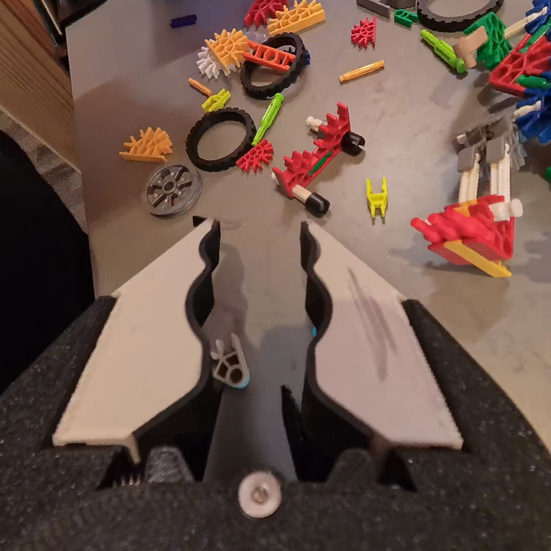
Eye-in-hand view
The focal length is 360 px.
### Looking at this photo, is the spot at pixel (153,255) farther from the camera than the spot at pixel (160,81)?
No.

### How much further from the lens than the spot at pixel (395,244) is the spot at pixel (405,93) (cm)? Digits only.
2.8

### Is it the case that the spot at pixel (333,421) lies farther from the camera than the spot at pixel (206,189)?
No.

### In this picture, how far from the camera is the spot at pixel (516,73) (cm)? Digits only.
16.1

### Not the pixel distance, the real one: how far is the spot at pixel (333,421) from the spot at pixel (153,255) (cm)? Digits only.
16.2

